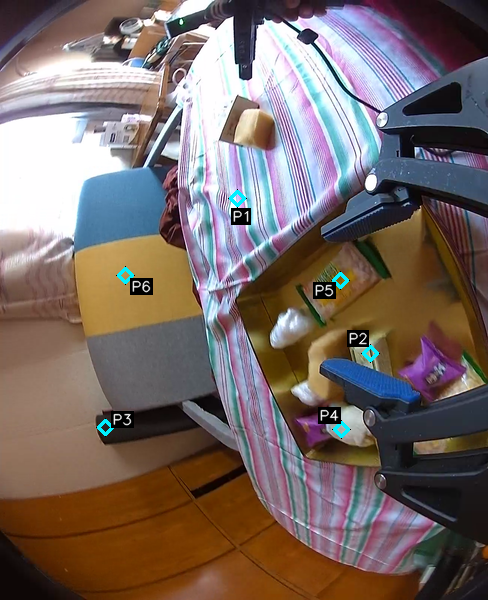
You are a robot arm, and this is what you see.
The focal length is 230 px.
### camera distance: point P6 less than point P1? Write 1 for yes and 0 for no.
0

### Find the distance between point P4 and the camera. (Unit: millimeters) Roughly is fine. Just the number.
244

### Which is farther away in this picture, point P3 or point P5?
point P3

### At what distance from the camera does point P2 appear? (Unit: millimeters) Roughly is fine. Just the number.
212

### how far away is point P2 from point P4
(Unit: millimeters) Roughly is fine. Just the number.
113

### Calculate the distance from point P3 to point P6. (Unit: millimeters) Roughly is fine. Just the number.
764

